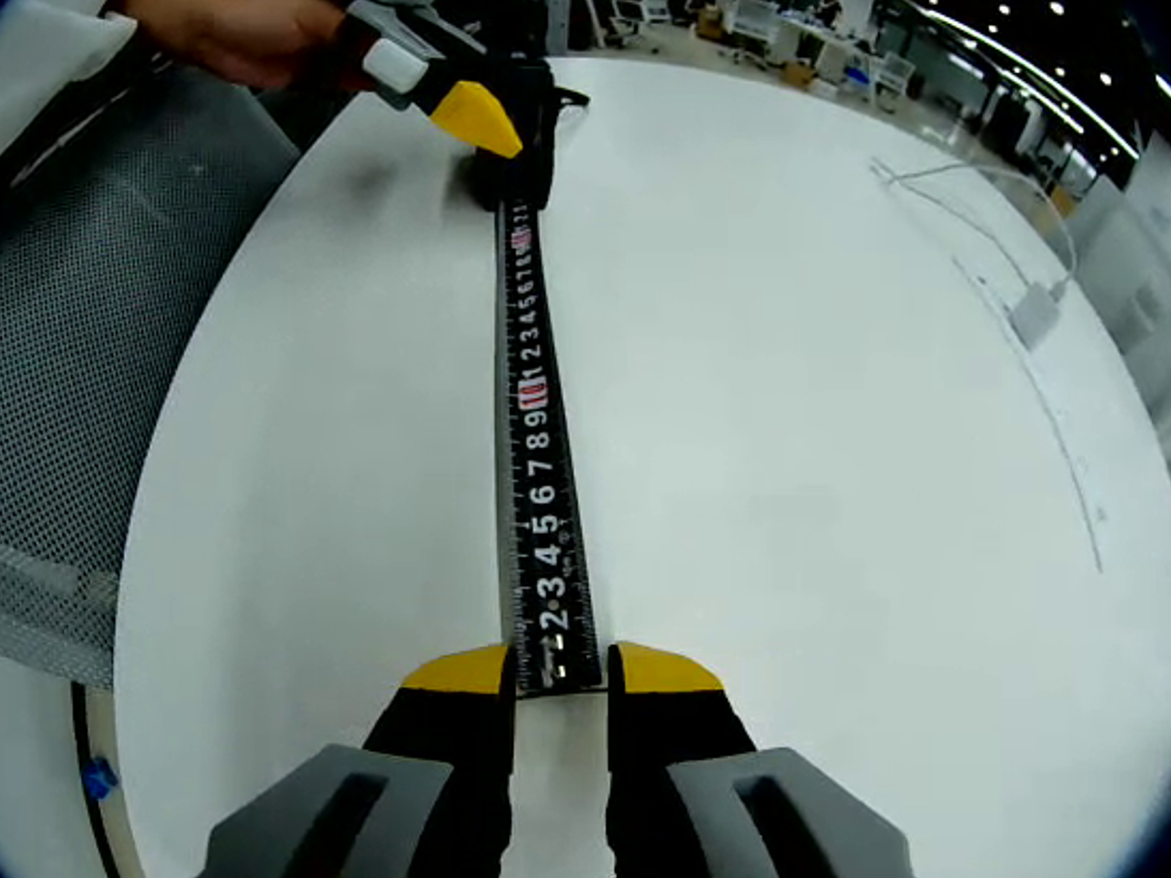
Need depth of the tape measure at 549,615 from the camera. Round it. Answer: 0.13 meters.
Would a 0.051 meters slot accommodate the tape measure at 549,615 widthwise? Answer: Yes.
